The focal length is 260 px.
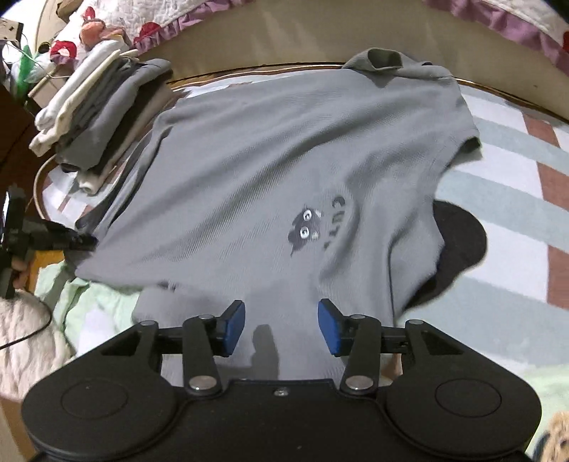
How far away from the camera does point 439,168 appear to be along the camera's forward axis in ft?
0.842

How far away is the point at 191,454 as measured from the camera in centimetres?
3.5

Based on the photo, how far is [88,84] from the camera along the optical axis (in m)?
0.369

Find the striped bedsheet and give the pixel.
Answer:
[509,199]

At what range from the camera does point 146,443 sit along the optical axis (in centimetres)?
3.4

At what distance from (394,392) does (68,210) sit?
76.1 cm

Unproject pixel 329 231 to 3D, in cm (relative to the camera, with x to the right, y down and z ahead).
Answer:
(4.6, -1.3, 25.2)

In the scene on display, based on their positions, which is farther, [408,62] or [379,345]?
[408,62]

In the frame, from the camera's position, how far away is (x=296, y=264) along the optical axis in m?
0.249

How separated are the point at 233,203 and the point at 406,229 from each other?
197mm

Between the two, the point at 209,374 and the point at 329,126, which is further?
the point at 329,126

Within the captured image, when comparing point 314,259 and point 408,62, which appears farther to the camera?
point 408,62

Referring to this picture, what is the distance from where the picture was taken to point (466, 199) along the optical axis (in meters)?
0.229

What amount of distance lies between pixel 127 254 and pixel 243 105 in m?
0.325

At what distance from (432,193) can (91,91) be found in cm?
65.7

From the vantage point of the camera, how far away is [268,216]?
11.47 inches

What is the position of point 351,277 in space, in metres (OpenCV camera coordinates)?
(0.061, 0.028, 0.224)

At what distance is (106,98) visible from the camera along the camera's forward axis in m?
0.427

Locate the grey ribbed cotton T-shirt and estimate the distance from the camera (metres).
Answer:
[285, 171], 0.319 metres
